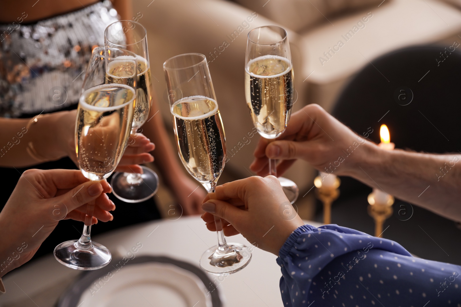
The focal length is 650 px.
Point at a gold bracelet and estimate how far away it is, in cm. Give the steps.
Position in the image: (31, 144)
Edges: (32, 118), (37, 160)
Size in pixels = sqrt((37 - 32)^2 + (160 - 118)^2) = 42 px
Real size: about 5.5 cm
Distance = focal length * real size / size in pixels = 650 * 5.5 / 42 = 85.1 cm
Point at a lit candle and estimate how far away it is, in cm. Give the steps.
Position in the image: (386, 147)
Edges: (379, 203), (386, 125)
Size in pixels = sqrt((386 - 379)^2 + (203 - 125)^2) = 78 px
Real size: about 9.4 cm
Distance = focal length * real size / size in pixels = 650 * 9.4 / 78 = 78.3 cm
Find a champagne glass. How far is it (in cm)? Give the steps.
Position in the image: (100, 142)
Edges: (80, 268), (113, 49)
Size in pixels = sqrt((113 - 80)^2 + (268 - 49)^2) = 221 px
Real size: about 20.8 cm
Distance = focal length * real size / size in pixels = 650 * 20.8 / 221 = 61.2 cm
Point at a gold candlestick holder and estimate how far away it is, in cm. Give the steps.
Position in the image: (327, 196)
Edges: (320, 176), (328, 223)
Size in pixels = sqrt((328 - 320)^2 + (223 - 176)^2) = 48 px
Real size: about 6.2 cm
Distance = focal length * real size / size in pixels = 650 * 6.2 / 48 = 84.0 cm
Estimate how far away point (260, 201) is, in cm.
60.4
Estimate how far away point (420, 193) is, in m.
0.763
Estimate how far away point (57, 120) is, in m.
0.784
